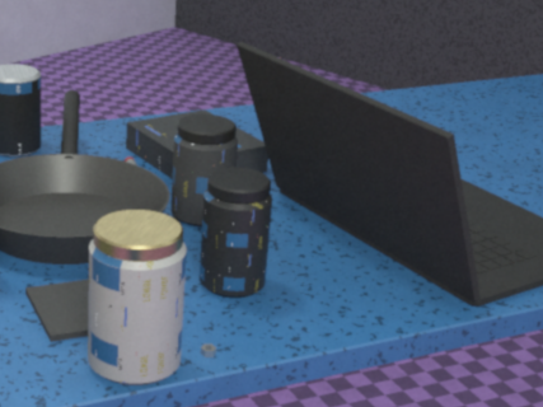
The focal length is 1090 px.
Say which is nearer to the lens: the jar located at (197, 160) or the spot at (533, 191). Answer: The jar located at (197, 160).
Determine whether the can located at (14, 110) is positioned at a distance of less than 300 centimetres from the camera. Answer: Yes.
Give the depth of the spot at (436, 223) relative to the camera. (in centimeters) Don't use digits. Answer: One hundred thirteen centimetres.
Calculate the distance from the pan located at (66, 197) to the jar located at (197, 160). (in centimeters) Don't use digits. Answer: Nineteen centimetres.
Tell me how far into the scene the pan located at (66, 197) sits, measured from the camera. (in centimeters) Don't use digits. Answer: One hundred thirty-two centimetres.
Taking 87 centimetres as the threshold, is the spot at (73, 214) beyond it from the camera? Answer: Yes.
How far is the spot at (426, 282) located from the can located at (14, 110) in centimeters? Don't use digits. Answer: Fifty-nine centimetres.
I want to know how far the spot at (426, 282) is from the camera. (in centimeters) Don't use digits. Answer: One hundred twenty centimetres.
